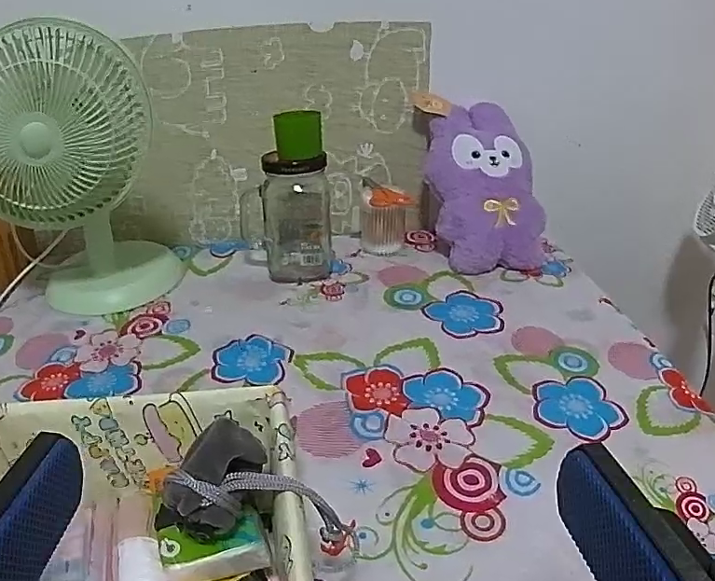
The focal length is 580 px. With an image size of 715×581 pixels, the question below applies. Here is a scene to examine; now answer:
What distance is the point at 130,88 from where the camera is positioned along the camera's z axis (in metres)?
0.472

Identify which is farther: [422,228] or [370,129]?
[422,228]

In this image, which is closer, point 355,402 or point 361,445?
point 361,445

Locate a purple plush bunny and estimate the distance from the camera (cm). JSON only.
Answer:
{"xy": [483, 187], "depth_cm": 65.1}

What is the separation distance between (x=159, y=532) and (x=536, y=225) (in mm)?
551

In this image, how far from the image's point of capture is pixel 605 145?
2.534 ft

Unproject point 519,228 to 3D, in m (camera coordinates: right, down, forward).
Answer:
(0.190, -0.072, 0.650)

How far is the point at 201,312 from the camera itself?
0.588 m

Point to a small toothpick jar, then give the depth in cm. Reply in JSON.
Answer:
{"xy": [385, 220], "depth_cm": 69.1}

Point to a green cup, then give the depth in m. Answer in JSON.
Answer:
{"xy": [298, 137], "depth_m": 0.587}

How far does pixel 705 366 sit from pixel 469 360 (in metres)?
0.789

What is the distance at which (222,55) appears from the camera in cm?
65.7

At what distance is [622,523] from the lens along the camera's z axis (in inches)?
3.33

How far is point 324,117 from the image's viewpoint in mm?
710

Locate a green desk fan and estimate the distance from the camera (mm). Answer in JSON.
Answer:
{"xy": [48, 159], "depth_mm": 462}

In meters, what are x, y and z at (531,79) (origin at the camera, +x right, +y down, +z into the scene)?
(0.240, -0.283, 0.718)

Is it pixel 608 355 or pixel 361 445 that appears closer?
pixel 361 445

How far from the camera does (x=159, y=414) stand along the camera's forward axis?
30.7cm

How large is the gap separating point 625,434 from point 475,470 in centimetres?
12.9

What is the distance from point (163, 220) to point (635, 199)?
2.310 ft

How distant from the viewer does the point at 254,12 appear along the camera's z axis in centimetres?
63.7

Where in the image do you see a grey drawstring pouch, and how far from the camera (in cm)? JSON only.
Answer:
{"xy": [216, 477], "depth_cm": 24.2}
